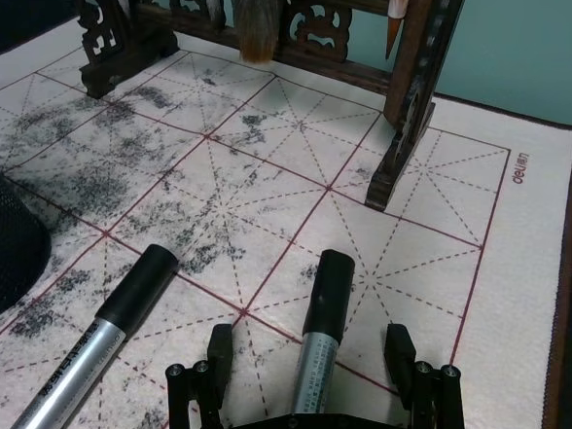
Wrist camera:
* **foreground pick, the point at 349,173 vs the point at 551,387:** The point at 551,387
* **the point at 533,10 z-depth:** 26 centimeters
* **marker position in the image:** 329,283
